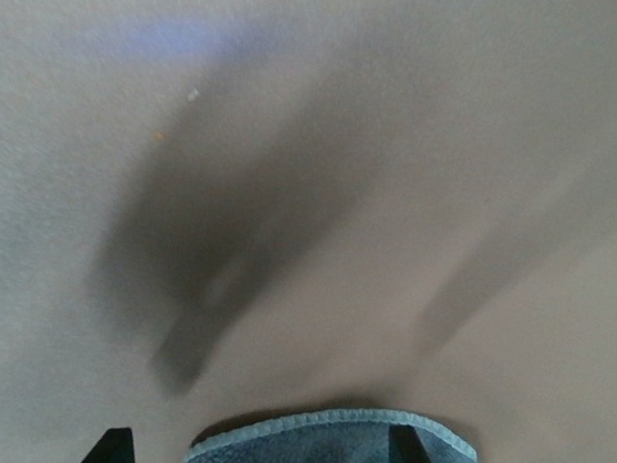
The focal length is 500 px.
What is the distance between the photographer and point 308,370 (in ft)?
0.560

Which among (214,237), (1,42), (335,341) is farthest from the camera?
(335,341)

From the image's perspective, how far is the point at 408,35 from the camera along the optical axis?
0.127 m

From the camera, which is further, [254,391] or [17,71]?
[254,391]

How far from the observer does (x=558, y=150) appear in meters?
0.150

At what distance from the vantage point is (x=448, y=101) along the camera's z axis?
0.137m

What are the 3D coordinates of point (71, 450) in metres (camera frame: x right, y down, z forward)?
(-0.083, 0.077, 0.167)

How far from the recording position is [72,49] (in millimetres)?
114

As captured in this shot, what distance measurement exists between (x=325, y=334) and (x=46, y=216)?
0.091 metres

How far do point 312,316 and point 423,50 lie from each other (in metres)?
0.085

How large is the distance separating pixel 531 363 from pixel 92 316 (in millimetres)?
159

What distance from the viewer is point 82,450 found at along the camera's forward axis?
168 mm

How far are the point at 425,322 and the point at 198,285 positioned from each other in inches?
3.09

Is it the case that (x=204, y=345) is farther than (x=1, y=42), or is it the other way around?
(x=204, y=345)

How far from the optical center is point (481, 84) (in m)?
0.136

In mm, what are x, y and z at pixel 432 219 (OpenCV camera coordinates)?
(38, -3, 153)

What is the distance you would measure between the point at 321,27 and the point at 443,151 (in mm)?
49

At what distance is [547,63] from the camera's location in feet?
0.450

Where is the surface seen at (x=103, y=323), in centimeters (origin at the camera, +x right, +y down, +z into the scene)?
(-6.2, 2.8, 14.7)

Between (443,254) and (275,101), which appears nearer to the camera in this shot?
(275,101)

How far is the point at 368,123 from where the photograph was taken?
13.5cm

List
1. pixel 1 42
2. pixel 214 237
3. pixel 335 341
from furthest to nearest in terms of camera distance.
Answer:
pixel 335 341 > pixel 214 237 > pixel 1 42

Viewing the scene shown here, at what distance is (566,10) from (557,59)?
0.012 meters
